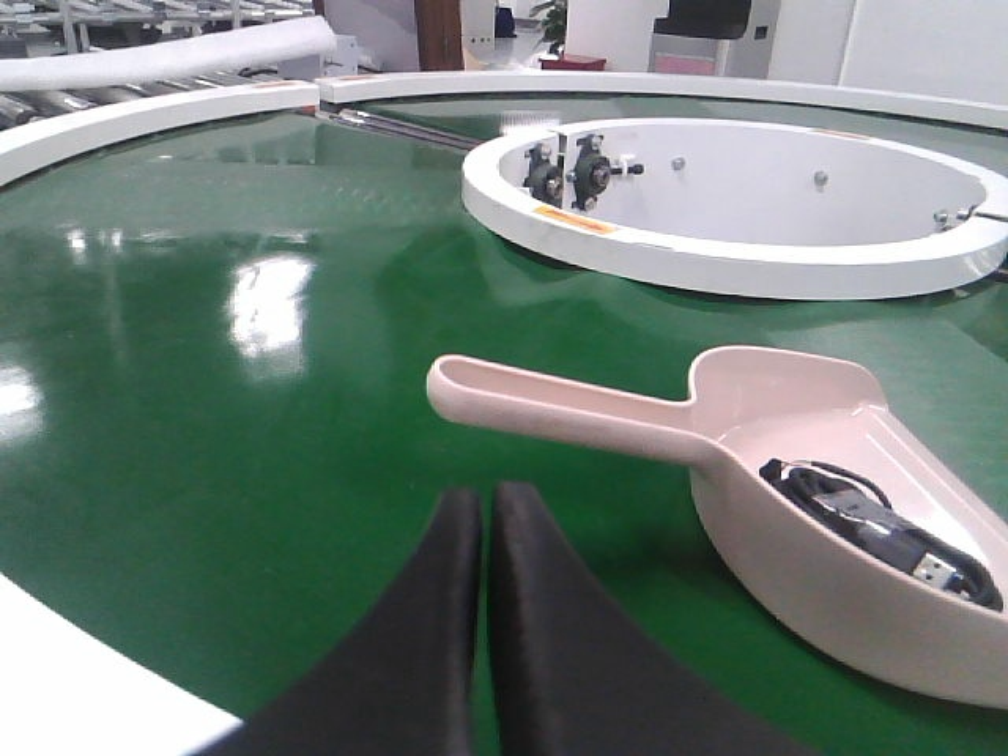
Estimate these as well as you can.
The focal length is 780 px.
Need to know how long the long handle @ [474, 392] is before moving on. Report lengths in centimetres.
Approximately 11.7 centimetres.

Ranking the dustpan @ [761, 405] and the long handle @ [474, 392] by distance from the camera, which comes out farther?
The dustpan, I'd say.

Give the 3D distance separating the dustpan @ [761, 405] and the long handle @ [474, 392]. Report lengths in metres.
Just about 0.221 metres.

